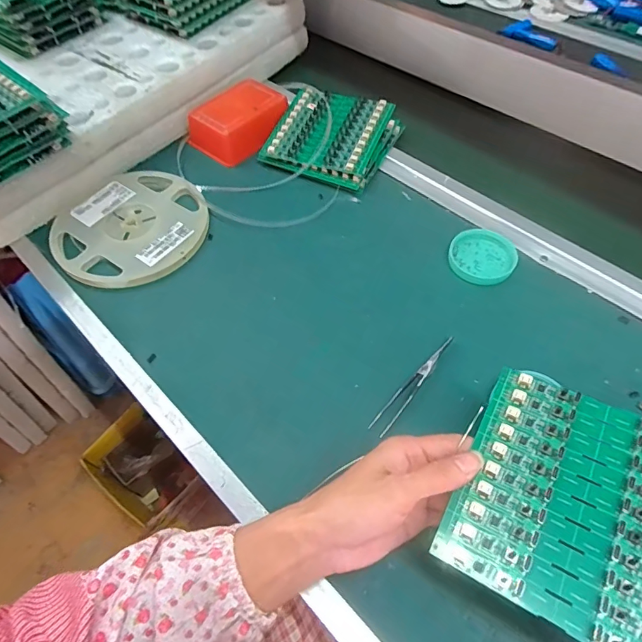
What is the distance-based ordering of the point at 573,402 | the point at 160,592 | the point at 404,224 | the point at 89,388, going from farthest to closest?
the point at 89,388, the point at 404,224, the point at 573,402, the point at 160,592

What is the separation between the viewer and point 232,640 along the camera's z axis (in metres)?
0.28

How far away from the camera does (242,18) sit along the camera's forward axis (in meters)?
0.64

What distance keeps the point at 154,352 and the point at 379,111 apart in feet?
1.36

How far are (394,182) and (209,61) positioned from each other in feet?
0.99

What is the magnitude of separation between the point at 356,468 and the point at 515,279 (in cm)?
27.8

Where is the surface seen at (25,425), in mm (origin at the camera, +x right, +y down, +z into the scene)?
(-748, 263, 1085)

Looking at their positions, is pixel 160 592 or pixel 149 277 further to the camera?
pixel 149 277

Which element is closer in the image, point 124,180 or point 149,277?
point 149,277

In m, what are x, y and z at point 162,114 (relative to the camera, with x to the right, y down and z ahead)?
(-0.208, -0.272, 0.566)

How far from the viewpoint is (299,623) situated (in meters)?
0.40

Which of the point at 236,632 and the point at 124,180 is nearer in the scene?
the point at 236,632

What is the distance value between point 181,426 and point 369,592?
19.6 centimetres

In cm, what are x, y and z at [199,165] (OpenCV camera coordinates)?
(-16.3, -20.9, 58.0)

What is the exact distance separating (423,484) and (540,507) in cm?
7.0

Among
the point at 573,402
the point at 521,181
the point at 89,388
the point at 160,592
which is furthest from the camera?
the point at 89,388

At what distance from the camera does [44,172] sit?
19.16 inches

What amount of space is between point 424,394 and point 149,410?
244 mm

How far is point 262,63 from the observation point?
0.65 metres

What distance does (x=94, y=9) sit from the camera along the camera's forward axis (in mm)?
655

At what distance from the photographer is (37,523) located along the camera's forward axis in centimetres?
106.2

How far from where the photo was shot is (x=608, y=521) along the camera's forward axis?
26.2 cm

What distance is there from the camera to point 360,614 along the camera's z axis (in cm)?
30.5
